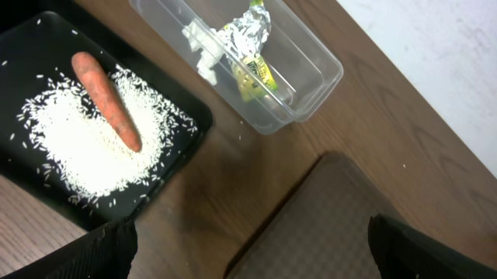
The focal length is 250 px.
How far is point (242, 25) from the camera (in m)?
0.387
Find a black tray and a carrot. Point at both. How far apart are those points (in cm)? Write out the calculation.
Black tray: at (39, 46), depth ≈ 30.3 cm
Carrot: at (88, 70), depth ≈ 28.7 cm
Gap in the image plane ≈ 7.8 cm
Depth gap = 30.3 − 28.7 = 1.6 cm
Distance = √(gap in the image plane² + depth gap²) = √(7.8² + 1.6²) = 8.0 cm
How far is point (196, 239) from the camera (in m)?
0.307
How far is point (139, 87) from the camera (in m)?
0.333
